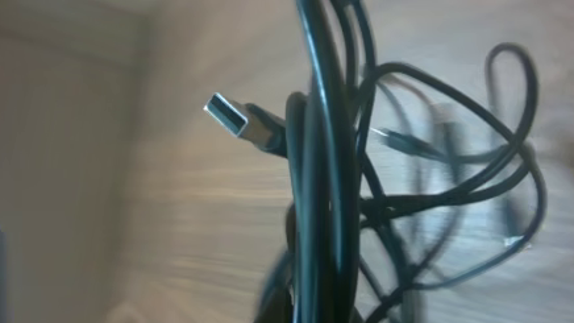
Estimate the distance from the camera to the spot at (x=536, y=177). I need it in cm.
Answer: 21 centimetres.
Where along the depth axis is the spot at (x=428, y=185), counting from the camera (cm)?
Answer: 27 centimetres.
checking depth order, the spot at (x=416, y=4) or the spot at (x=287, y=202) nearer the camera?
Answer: The spot at (x=416, y=4).
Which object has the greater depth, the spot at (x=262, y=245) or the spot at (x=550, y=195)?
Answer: The spot at (x=262, y=245).
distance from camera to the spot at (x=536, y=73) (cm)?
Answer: 22 centimetres.
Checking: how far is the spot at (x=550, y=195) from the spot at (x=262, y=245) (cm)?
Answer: 27 centimetres.
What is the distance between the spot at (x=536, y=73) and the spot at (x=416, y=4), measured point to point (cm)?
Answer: 11 centimetres.
